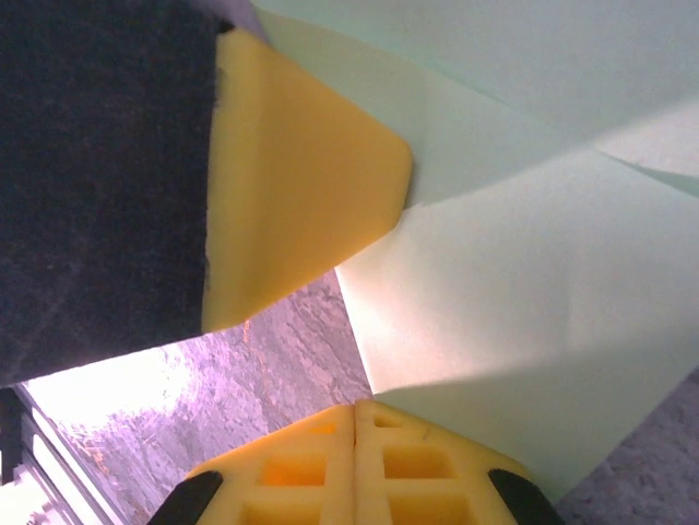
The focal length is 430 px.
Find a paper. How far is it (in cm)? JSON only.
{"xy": [525, 311], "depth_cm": 7.0}
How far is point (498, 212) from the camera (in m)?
0.07
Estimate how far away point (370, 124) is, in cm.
6.1
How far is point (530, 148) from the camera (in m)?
0.07
